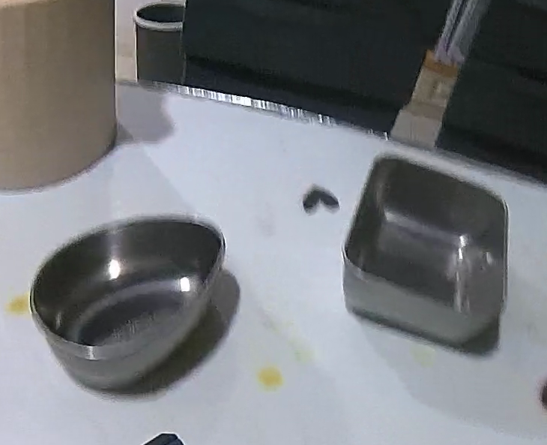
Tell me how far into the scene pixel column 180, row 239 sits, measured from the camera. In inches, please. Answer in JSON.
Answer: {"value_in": 13.3}
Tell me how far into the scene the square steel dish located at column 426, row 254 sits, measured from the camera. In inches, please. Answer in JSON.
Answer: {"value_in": 16.3}
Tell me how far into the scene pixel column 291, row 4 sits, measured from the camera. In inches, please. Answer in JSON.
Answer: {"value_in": 32.3}
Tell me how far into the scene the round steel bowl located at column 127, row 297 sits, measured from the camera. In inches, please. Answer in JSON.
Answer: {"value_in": 13.1}
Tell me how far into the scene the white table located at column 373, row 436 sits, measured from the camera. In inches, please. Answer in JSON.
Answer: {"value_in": 11.6}
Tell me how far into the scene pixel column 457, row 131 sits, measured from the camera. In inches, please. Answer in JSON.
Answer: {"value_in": 34.5}
